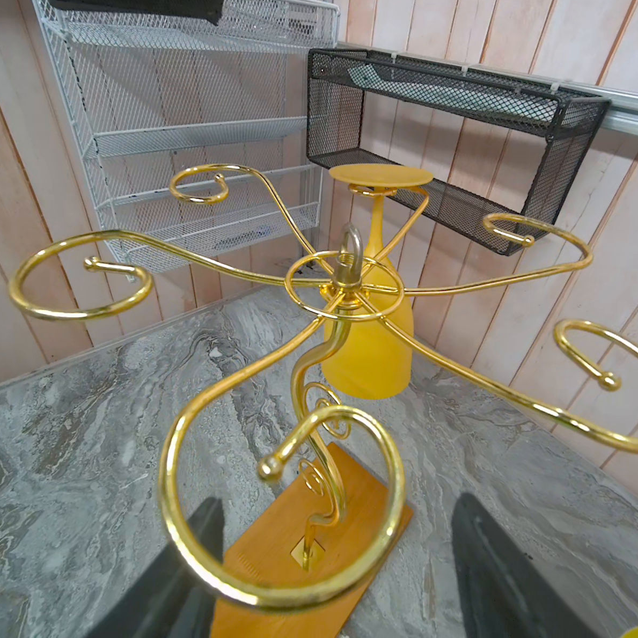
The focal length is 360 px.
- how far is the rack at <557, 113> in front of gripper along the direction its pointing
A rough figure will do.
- That'd be 27 cm.
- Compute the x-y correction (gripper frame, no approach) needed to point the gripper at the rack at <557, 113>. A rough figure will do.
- You'd move 18 cm to the right and 9 cm up.
